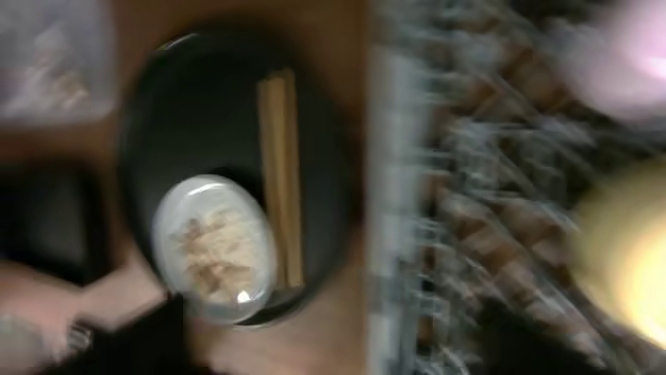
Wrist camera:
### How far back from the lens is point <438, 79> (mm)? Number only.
292

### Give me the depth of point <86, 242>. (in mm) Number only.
510

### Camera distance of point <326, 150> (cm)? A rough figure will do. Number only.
36

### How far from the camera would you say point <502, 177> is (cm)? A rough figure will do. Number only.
28

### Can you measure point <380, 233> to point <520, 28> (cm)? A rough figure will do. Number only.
20

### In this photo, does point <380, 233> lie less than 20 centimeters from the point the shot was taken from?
no

